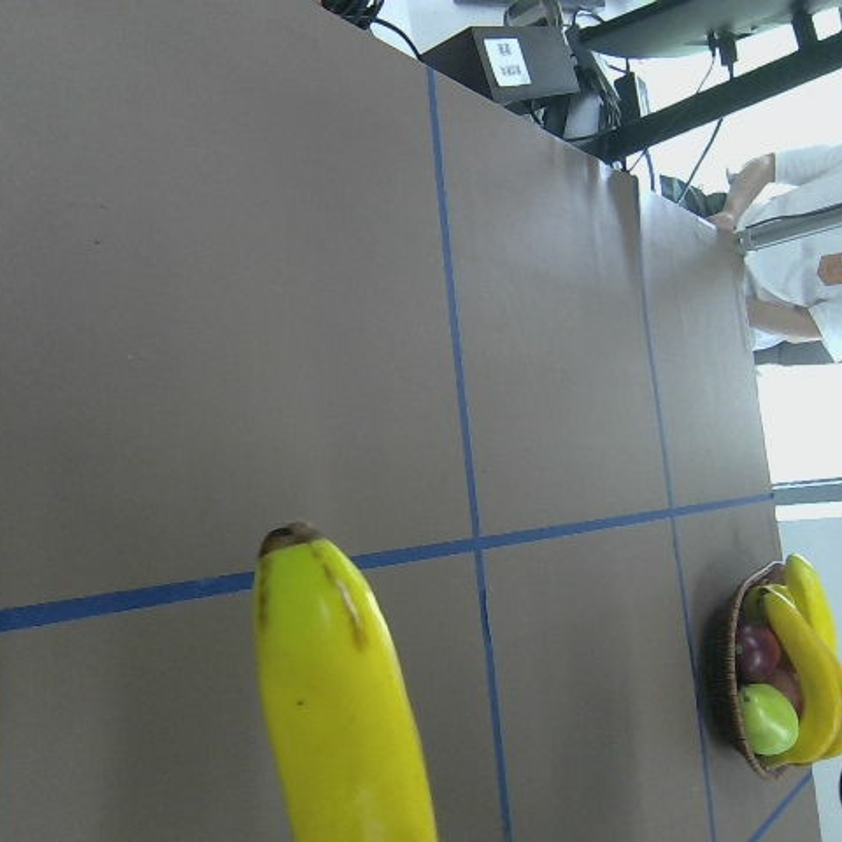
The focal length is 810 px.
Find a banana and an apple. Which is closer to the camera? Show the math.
Banana: pixel (346, 744), depth ≈ 19.3 cm
Apple: pixel (770, 720), depth ≈ 88.4 cm
Comparison: 19.3 < 88.4
Closer to the camera: banana
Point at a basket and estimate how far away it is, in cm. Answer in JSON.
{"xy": [723, 623], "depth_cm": 97.4}
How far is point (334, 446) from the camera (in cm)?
53.4
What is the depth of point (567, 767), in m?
0.685
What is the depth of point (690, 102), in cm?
103.4
